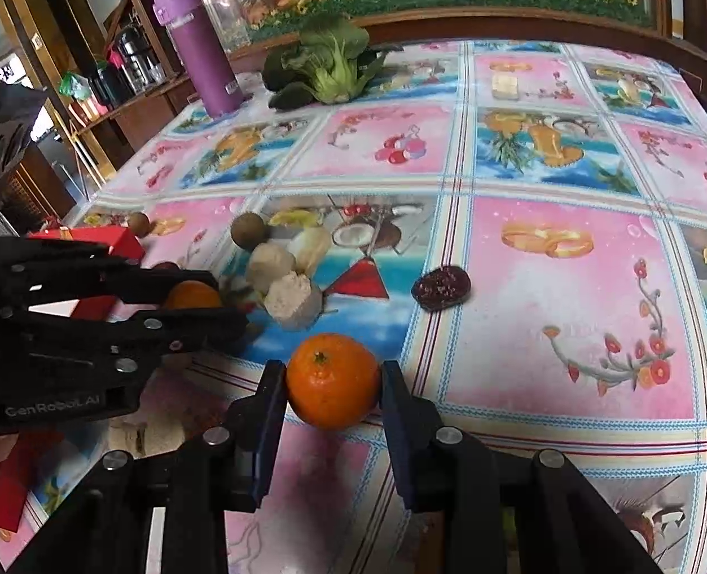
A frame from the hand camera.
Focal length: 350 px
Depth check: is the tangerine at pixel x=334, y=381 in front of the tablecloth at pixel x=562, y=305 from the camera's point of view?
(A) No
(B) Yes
B
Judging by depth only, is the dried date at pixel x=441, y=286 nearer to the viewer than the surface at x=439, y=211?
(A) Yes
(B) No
A
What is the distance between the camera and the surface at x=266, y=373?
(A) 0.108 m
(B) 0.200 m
A
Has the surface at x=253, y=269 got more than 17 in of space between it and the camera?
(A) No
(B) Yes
A
